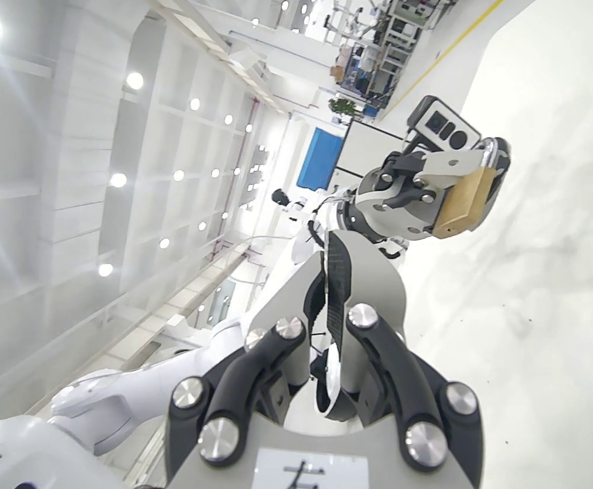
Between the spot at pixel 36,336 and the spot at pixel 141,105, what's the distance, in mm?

4157

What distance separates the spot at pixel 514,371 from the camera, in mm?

232

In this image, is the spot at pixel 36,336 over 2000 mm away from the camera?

yep

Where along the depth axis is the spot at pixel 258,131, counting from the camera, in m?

7.150

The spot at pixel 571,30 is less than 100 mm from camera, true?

nope

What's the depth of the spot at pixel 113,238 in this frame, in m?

5.179

